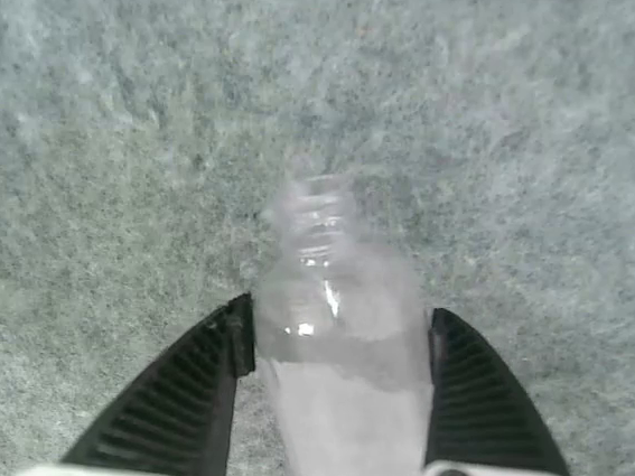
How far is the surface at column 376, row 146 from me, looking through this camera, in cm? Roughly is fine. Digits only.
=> 13
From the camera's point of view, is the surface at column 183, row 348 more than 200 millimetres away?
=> No.
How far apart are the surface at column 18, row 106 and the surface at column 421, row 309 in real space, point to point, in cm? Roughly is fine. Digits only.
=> 13
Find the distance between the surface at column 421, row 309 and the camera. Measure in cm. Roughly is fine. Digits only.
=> 14
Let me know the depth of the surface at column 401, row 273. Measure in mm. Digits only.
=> 141
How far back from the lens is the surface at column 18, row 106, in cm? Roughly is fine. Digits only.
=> 15
